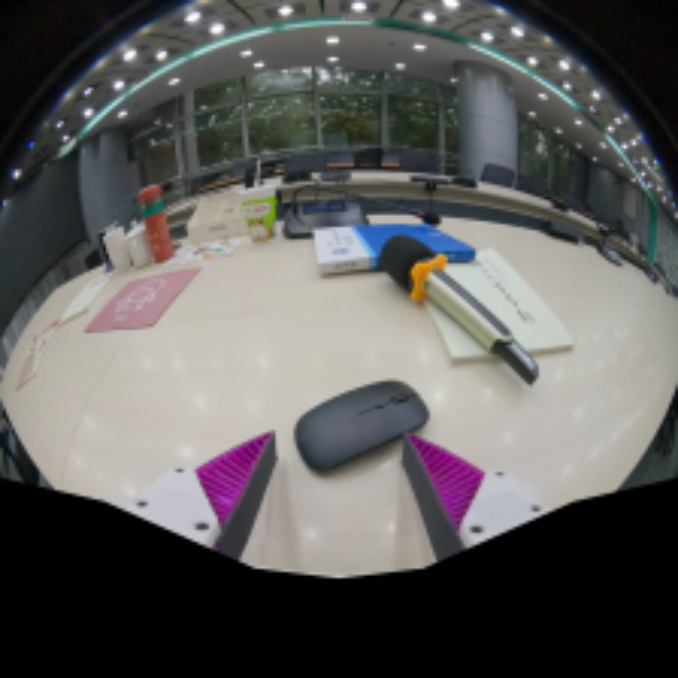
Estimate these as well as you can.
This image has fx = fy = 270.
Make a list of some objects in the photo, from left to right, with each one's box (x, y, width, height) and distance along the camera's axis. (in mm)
pink paper card: [88, 269, 112, 64], 412 mm
red bottle: [139, 185, 34, 78], 486 mm
black office chair: [285, 151, 42, 31], 2243 mm
black computer mouse: [294, 381, 136, 91], 195 mm
blue and white book: [315, 224, 160, 51], 445 mm
black office chair: [354, 148, 30, 22], 2342 mm
microphone: [381, 236, 158, 148], 313 mm
black office chair: [400, 148, 39, 28], 2484 mm
pale green notebook: [424, 248, 148, 115], 393 mm
black office chair: [481, 163, 34, 25], 2489 mm
black office chair: [515, 176, 36, 21], 2862 mm

